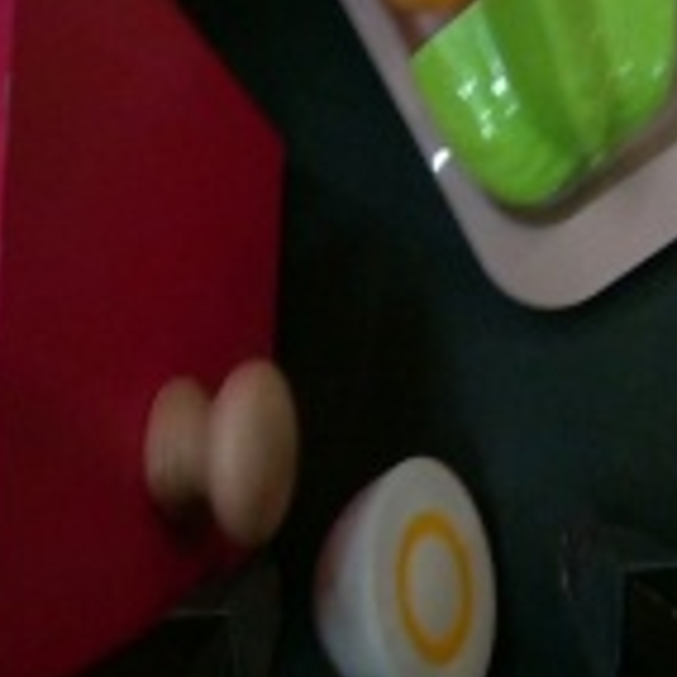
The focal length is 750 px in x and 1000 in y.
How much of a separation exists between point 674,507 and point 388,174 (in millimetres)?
92

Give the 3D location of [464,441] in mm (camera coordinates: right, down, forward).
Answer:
(31, 19, 178)

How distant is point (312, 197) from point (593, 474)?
88 mm

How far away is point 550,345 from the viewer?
0.574 ft

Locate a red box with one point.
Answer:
[107, 364]

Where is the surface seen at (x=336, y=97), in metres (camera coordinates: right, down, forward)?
(0.000, -0.046, 0.199)

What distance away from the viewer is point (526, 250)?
17.2 cm

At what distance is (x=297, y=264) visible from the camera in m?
0.197

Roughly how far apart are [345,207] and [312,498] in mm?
56

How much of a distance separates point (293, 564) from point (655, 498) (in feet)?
0.292

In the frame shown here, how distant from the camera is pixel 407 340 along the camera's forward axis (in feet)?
0.610

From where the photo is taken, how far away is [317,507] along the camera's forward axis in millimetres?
188

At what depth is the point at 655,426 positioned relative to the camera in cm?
16.5

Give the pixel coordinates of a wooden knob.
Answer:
[221, 445]

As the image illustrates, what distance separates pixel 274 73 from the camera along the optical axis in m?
0.205

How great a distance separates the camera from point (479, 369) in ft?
0.589
